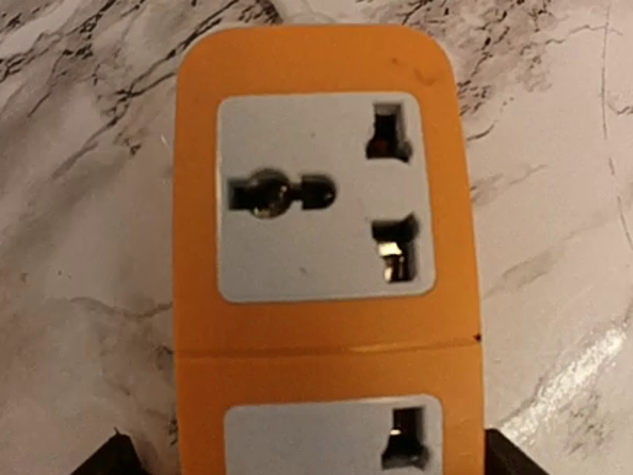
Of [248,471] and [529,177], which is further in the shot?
[529,177]

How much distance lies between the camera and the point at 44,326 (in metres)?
0.102

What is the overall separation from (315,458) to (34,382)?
7.2cm

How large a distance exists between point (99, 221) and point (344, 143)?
0.062m

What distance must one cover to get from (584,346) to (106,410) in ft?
0.368

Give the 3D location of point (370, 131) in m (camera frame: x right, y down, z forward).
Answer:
(0.009, -0.017, 0.079)

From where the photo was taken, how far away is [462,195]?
0.257 ft

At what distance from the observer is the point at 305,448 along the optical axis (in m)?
0.072

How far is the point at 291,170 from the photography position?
7.7 centimetres

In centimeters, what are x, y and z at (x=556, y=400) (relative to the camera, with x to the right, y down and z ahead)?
(5.7, 3.9, 10.3)

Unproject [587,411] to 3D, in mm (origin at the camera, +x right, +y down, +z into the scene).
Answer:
(66, 43, 102)

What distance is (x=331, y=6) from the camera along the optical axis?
11.4 cm

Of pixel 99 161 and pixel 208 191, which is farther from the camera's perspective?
pixel 99 161

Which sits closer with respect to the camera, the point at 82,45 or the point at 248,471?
the point at 248,471

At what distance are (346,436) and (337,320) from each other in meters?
0.018

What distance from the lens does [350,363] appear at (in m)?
0.074

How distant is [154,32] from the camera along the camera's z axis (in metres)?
0.112

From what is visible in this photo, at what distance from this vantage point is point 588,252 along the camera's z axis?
0.108 meters

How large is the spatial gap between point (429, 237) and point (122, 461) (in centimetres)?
7.3

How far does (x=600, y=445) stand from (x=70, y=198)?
0.142 meters

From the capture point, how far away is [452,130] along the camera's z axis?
0.261 feet
